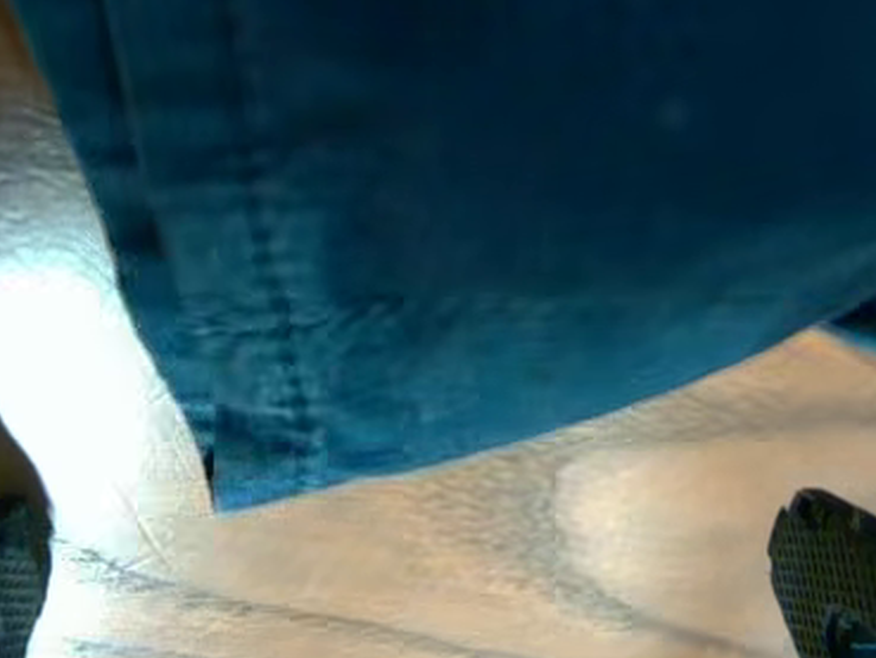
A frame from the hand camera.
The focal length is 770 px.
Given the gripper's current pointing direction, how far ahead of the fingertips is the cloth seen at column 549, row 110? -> Roughly 2.2 centimeters.
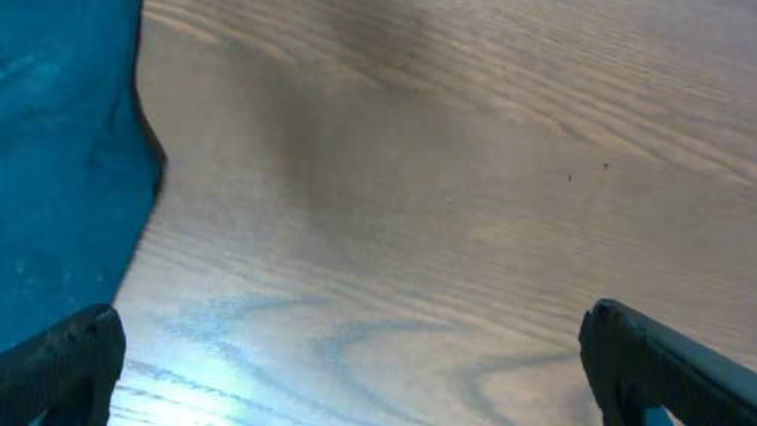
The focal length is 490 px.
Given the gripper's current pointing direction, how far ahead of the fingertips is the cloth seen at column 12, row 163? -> Roughly 23.9 centimeters.
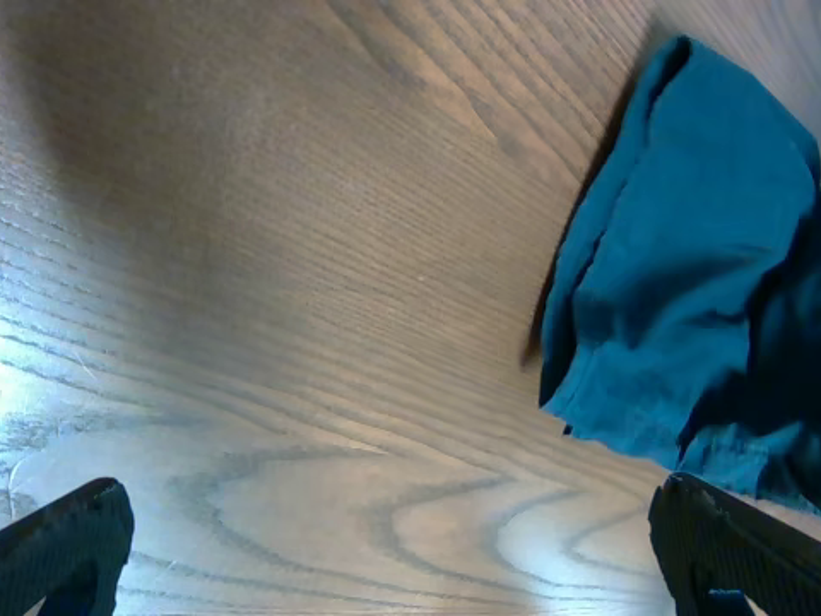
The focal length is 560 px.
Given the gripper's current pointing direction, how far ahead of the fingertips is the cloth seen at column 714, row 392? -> Roughly 29.4 centimeters.
